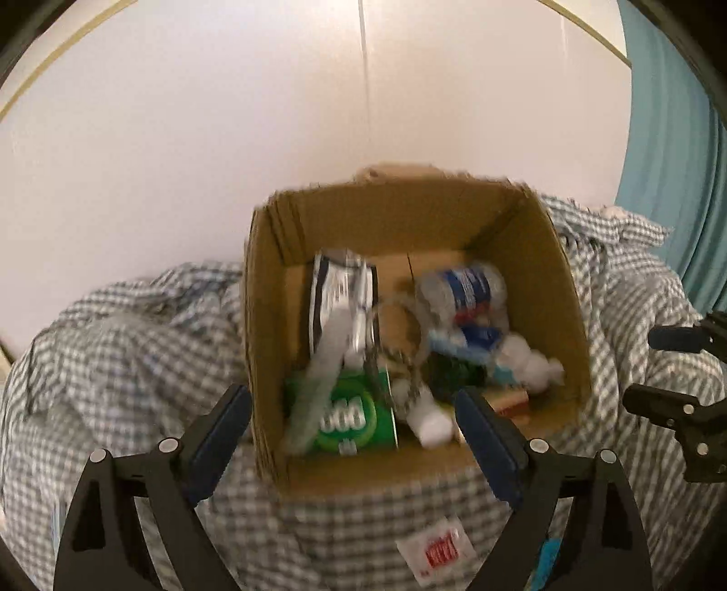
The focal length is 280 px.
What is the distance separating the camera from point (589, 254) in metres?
0.363

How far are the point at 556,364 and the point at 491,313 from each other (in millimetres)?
92

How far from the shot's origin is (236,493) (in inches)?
8.73

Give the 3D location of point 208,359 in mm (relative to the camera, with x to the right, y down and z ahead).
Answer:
(-167, 57, 287)

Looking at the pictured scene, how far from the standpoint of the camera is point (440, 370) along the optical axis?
0.835 feet

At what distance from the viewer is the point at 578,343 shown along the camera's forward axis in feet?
0.661

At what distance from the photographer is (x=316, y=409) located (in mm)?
216

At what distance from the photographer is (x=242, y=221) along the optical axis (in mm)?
362

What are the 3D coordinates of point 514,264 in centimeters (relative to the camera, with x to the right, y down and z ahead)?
(17.5, -4.9, 26.6)

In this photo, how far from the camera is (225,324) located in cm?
32.3

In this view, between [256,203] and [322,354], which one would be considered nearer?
[322,354]

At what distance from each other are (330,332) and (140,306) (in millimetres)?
308

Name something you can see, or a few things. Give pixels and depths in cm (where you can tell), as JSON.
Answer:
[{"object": "green pack", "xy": [350, 418], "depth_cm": 22.2}, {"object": "plain pale wall", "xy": [227, 136], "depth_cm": 26.0}, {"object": "teal curtain", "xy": [672, 136]}, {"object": "small sachet", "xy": [436, 550]}, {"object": "checked cloth", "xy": [136, 345], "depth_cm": 27.5}, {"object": "open box", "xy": [559, 272]}]

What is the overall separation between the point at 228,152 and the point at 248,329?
0.791ft

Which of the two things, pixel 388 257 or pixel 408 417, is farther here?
pixel 388 257

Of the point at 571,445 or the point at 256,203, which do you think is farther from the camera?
the point at 256,203

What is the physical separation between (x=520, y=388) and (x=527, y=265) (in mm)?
125

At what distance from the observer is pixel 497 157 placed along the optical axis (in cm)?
33.6
